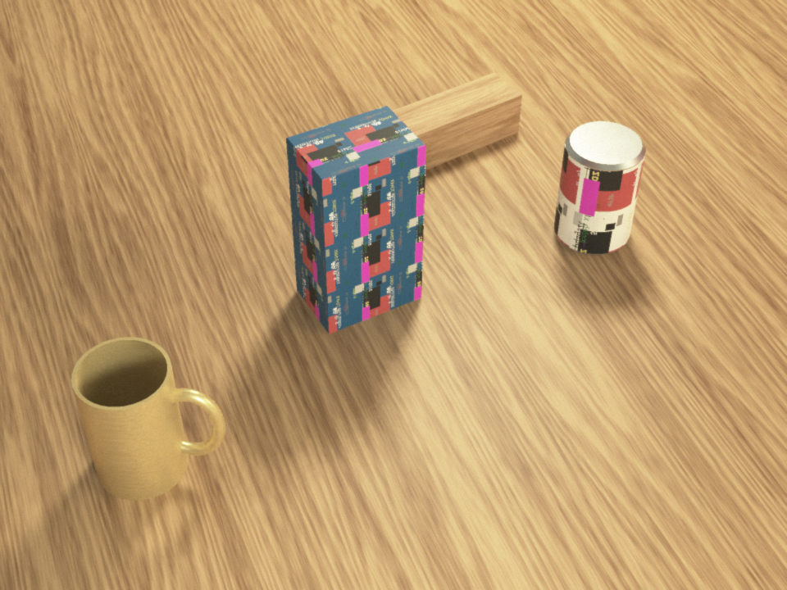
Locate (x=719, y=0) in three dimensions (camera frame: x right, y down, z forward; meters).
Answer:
(0.412, -0.372, 1.474)

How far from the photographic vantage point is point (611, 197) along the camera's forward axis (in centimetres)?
107.1

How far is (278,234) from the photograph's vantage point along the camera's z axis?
1.145m

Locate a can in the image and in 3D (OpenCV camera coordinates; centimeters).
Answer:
(598, 187), at (18.7, -9.8, 106.4)

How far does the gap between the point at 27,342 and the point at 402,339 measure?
333 mm

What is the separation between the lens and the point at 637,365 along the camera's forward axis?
102.2 centimetres

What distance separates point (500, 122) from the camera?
4.074 ft

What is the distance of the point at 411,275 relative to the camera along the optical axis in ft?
3.458

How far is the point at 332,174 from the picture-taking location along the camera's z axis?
3.051 feet

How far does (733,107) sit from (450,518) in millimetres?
648

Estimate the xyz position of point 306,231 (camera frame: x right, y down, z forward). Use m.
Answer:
(-0.075, -0.055, 1.003)

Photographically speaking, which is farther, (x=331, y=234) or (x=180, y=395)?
(x=331, y=234)

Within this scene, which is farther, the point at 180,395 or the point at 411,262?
the point at 411,262

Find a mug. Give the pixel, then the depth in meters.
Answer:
[141,431], 0.862 meters

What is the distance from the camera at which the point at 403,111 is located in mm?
1211

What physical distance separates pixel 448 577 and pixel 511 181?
47.9 centimetres

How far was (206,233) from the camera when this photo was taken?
114.6 cm

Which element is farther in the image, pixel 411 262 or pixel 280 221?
pixel 280 221

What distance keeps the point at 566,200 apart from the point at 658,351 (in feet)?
0.553
